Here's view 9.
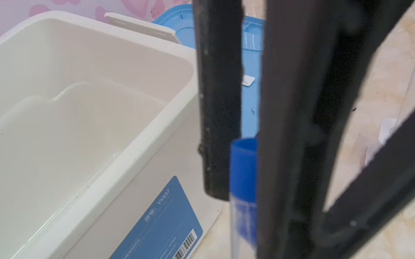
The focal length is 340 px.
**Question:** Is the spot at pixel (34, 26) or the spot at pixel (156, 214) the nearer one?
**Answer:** The spot at pixel (156, 214), by the look of it.

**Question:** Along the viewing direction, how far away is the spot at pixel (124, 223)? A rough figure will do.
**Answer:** Looks like 24 centimeters.

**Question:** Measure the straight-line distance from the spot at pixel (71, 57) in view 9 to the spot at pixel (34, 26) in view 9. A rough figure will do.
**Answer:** 4 centimeters or so.

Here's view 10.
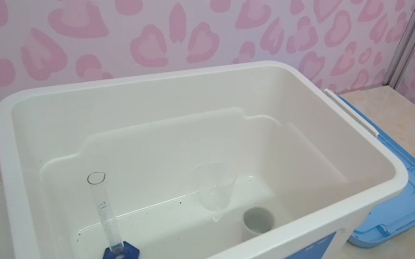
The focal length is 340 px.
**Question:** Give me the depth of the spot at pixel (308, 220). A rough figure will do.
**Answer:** It's 24 centimeters away.

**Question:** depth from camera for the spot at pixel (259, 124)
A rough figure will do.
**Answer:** 48 centimeters.

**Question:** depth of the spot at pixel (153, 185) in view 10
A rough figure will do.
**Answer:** Approximately 45 centimeters.

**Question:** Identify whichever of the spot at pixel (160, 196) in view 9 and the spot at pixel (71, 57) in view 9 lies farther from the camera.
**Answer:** Looks like the spot at pixel (71, 57) in view 9.

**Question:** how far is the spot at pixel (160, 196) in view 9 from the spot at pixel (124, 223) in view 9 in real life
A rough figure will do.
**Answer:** Around 4 centimeters, point to point.

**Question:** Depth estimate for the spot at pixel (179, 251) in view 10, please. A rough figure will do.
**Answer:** I'd estimate 41 centimeters.

